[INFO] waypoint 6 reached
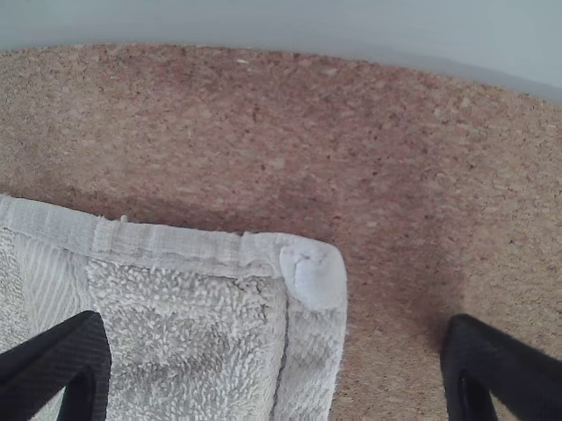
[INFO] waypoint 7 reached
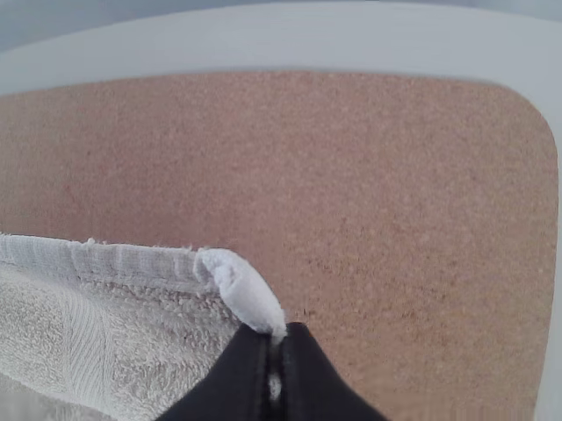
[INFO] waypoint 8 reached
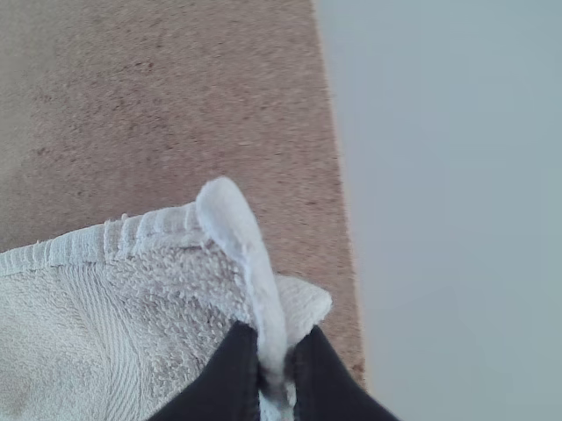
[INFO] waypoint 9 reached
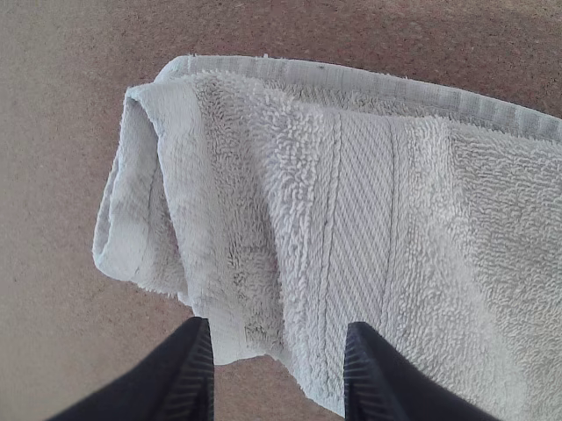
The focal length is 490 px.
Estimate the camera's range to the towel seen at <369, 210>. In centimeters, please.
Approximately 14.2 cm.
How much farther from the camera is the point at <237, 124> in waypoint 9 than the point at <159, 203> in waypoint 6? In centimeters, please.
4.0 cm.
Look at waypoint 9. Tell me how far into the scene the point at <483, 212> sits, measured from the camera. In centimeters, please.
Approximately 14.9 cm.
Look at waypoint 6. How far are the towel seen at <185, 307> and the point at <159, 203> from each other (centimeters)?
Approximately 2.5 cm.
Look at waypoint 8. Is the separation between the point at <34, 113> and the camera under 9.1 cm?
No.
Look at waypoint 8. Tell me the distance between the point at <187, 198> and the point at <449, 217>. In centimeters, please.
Approximately 8.5 cm.
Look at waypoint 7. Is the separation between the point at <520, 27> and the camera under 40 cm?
Yes.
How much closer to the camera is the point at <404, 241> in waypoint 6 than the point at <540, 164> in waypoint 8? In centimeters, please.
2.2 cm.
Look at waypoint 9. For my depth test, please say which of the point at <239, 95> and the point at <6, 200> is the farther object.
The point at <6, 200>.
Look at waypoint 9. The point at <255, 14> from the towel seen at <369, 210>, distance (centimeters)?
Approximately 10.5 cm.
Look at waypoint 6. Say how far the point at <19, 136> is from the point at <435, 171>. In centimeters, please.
Approximately 10.3 cm.
